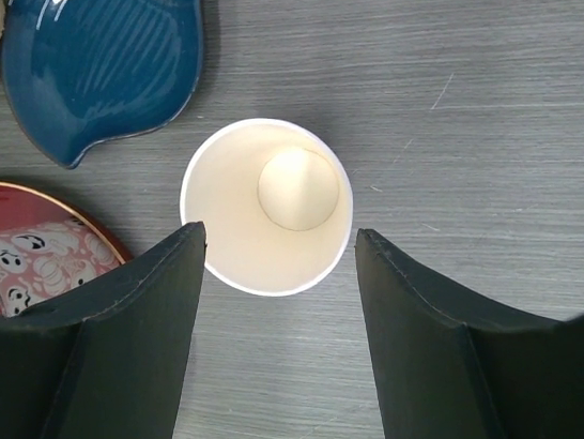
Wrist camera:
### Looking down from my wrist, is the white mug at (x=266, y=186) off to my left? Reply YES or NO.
YES.

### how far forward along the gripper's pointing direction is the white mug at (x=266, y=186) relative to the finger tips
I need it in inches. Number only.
4.6

